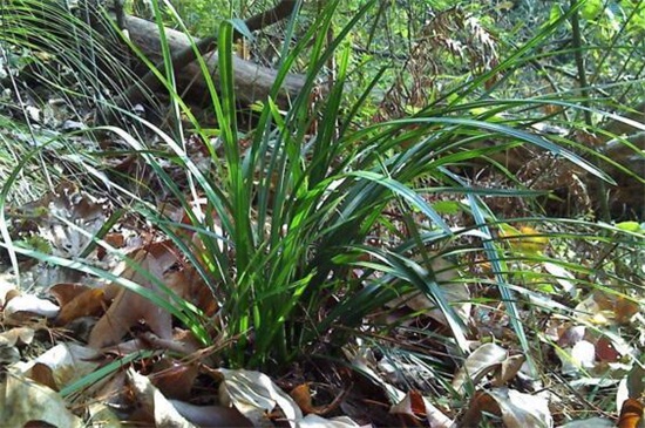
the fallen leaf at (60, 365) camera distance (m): 1.6
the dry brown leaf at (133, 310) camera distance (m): 1.8
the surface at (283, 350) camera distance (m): 1.7
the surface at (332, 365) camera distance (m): 1.8
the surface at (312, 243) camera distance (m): 1.8
